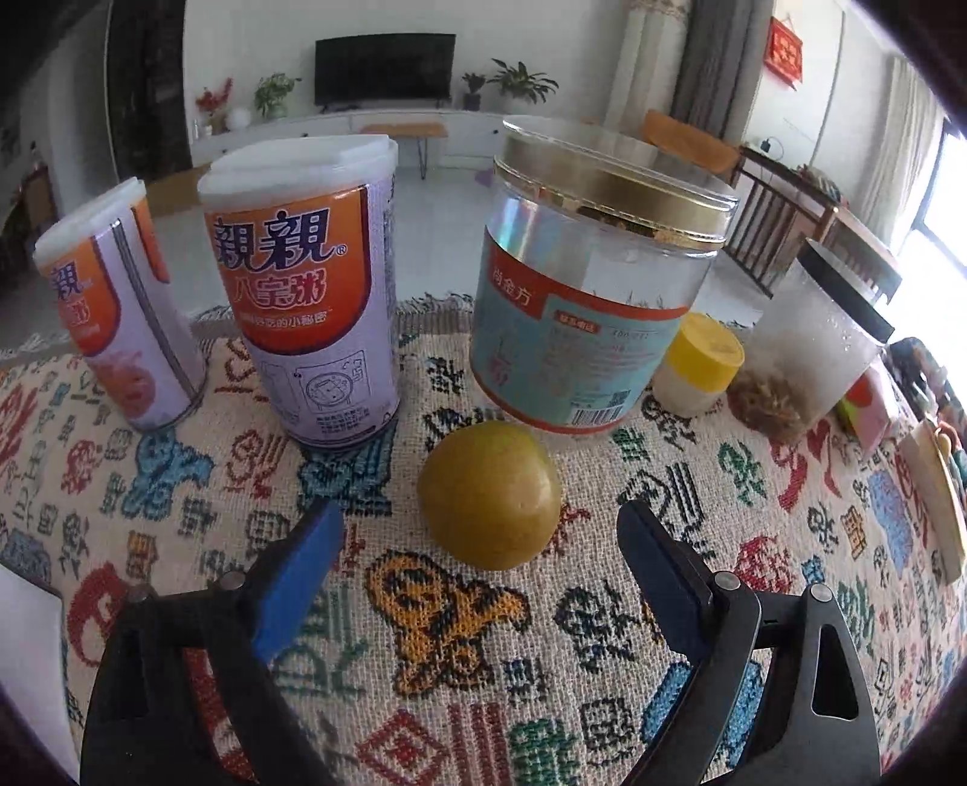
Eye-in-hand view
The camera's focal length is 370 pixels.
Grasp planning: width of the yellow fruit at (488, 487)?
4.7 centimetres

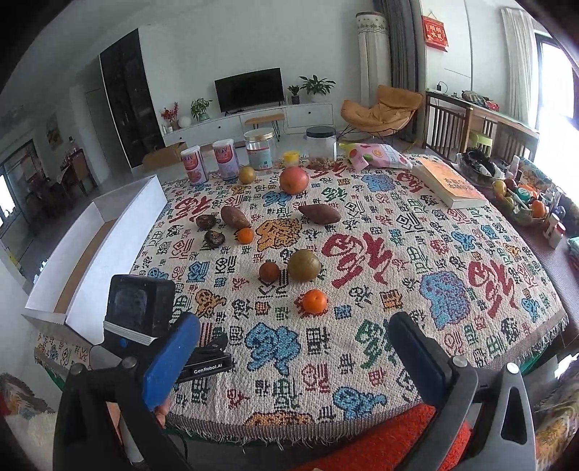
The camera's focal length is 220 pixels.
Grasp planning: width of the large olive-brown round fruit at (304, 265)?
5.0 centimetres

